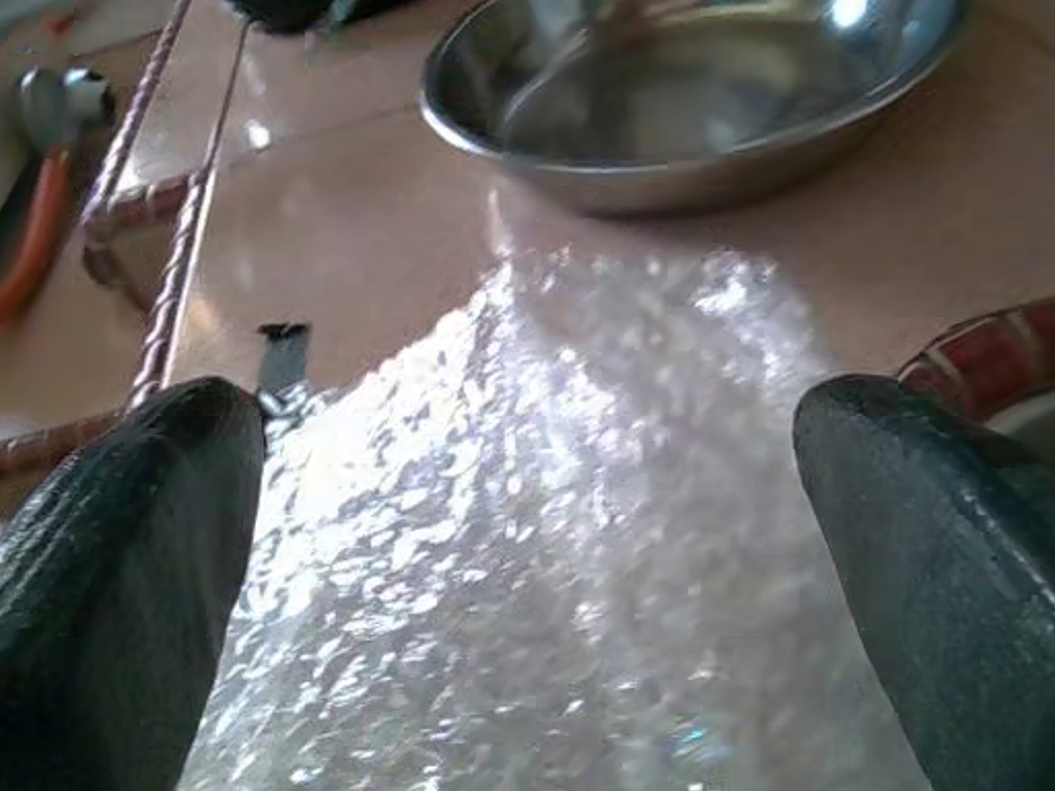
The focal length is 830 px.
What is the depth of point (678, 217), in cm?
23.9
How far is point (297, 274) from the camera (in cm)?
27.1
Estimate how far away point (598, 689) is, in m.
0.12
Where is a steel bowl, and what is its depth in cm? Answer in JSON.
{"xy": [693, 69], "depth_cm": 29.5}
